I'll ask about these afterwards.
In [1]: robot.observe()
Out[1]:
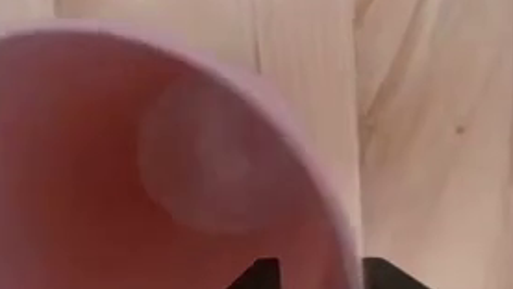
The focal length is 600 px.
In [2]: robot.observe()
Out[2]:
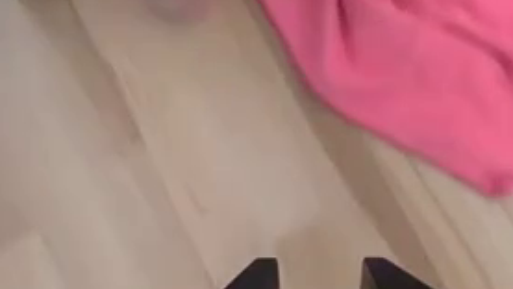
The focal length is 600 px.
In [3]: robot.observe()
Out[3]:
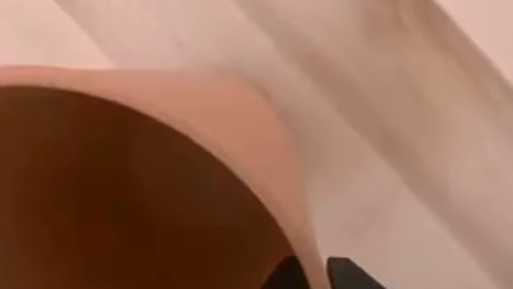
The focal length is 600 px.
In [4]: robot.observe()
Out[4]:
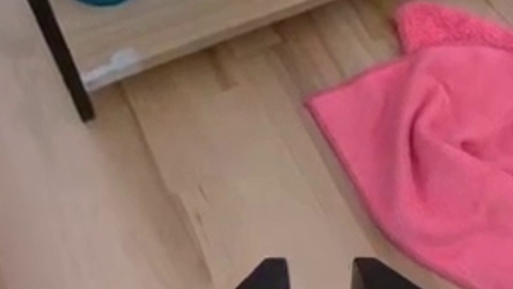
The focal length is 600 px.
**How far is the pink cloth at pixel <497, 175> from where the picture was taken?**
About 425 mm.

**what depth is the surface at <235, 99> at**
The camera is 478 mm from the surface at <235, 99>.

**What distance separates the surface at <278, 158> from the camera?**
I'd say 453 mm.

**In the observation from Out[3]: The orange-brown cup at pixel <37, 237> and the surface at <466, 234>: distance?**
Around 134 mm.

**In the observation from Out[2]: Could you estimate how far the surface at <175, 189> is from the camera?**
I'd say 423 mm.

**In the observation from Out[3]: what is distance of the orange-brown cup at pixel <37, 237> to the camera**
149 mm or so.

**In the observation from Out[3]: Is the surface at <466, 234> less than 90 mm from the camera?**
No

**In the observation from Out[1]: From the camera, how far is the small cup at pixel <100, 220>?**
The camera is 160 mm from the small cup at pixel <100, 220>.

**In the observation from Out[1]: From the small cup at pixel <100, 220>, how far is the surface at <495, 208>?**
117 mm or so.

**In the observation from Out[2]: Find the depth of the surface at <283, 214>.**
It's about 418 mm away.

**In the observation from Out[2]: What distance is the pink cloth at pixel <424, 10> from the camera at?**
439 mm.

